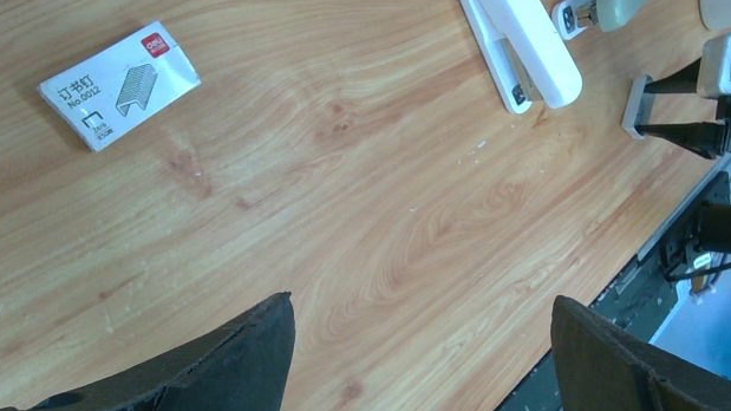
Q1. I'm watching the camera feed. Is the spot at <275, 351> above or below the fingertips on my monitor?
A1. below

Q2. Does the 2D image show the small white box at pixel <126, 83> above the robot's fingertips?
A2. yes

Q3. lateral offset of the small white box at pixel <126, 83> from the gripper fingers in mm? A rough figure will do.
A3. left by 122 millimetres

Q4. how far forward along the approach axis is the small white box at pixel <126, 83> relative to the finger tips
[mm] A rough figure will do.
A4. about 102 millimetres

